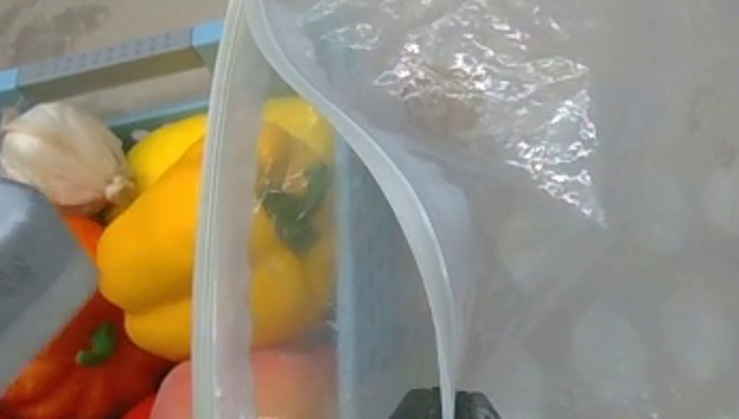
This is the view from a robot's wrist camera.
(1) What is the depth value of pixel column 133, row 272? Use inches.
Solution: 12.6
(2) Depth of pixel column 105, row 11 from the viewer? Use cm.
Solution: 53.4
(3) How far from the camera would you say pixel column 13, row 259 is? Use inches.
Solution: 6.3
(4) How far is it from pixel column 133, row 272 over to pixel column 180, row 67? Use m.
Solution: 0.102
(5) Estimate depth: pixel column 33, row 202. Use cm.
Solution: 16.4
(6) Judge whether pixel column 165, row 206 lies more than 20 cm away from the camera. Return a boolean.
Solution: True
